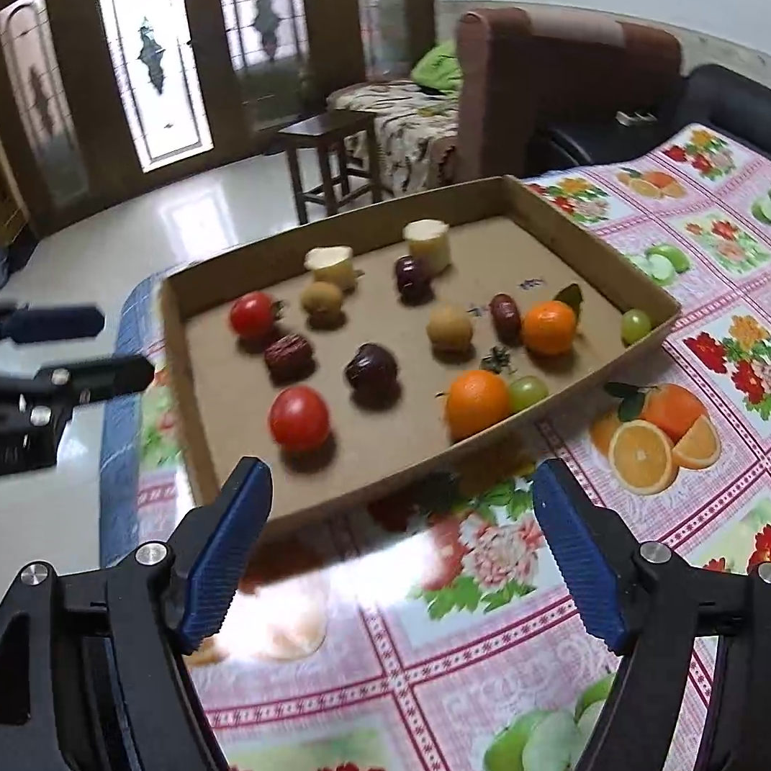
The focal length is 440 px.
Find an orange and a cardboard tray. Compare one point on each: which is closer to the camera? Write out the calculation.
Orange: pixel (474, 405), depth: about 20.9 cm
Cardboard tray: pixel (510, 240), depth: about 35.8 cm
Comparison: 20.9 < 35.8
Closer: orange
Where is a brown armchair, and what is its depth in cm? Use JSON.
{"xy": [533, 64], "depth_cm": 114.0}
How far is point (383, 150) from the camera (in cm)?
194.1
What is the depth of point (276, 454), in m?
0.23
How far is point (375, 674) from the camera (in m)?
0.15
